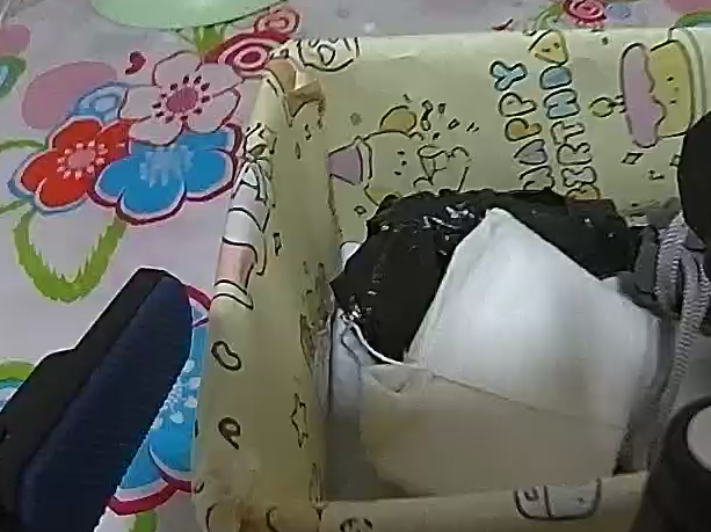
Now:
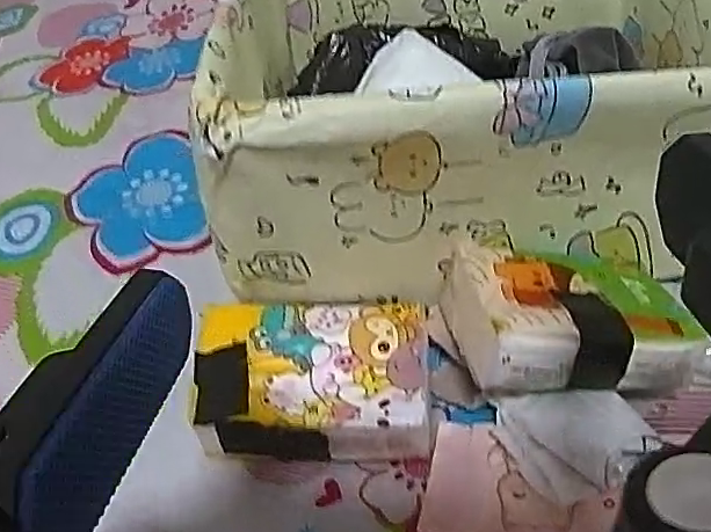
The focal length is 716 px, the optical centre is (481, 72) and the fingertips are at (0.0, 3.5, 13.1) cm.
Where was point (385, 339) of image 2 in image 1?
out of view
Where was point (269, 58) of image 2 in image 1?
[305, 245]
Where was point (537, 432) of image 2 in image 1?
out of view
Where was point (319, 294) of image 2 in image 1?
out of view
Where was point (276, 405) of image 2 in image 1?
out of view
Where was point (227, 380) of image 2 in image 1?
out of view
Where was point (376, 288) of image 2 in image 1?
out of view
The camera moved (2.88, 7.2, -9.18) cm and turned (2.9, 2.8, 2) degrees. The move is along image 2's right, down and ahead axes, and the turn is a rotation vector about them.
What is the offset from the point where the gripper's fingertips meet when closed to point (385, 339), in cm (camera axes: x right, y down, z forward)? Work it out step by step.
In image 1: out of view, so can't triangulate
Depth ≈ 20.9 cm
Right of the camera ≈ -3.0 cm
Down from the camera ≈ 8.2 cm
Offset = (right, down, depth) - fingertips = (-3.0, 8.2, 20.9) - (0.0, 3.5, 13.1) = (-3.0, 4.7, 7.8) cm
Is that point where the fingertips would close? no
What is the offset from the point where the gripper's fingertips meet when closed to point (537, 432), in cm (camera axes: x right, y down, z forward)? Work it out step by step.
In image 1: out of view, so can't triangulate
Depth ≈ 18.5 cm
Right of the camera ≈ 1.6 cm
Down from the camera ≈ 10.3 cm
Offset = (right, down, depth) - fingertips = (1.6, 10.3, 18.5) - (0.0, 3.5, 13.1) = (1.6, 6.8, 5.4) cm
Is that point where the fingertips would close? no
